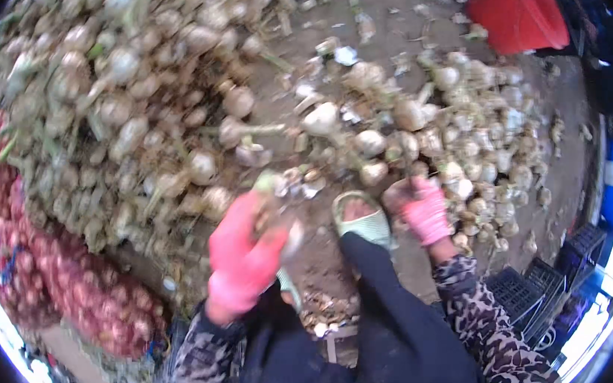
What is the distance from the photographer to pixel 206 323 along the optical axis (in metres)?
0.206

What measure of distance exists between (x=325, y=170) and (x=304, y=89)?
0.515 feet

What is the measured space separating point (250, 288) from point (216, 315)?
0.179ft

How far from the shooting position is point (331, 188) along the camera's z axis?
1.472 ft

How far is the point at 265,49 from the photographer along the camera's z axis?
1.178 ft

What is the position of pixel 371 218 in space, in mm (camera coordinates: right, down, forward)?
(123, 53, 423)

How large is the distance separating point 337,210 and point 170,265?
428mm

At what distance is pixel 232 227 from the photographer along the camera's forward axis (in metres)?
0.208

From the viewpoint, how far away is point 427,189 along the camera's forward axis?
11.94 inches

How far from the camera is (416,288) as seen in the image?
55.9cm

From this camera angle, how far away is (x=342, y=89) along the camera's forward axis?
0.392 meters

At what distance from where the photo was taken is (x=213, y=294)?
0.689ft

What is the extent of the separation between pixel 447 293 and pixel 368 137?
0.289 m

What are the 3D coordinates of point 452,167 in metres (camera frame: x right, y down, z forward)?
(0.272, -0.041, 0.360)

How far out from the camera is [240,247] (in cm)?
20.5

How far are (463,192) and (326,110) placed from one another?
315mm

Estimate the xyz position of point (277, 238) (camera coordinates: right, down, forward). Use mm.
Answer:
(-29, 46, 222)

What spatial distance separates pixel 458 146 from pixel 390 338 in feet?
1.217
